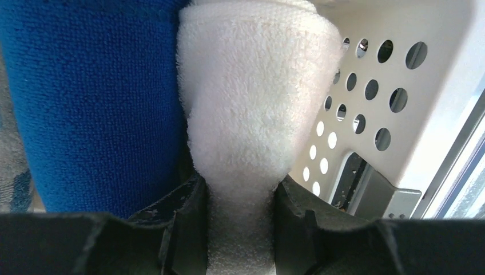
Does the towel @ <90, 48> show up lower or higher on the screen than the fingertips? higher
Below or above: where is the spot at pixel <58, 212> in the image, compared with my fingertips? below
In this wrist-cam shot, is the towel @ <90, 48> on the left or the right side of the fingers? left
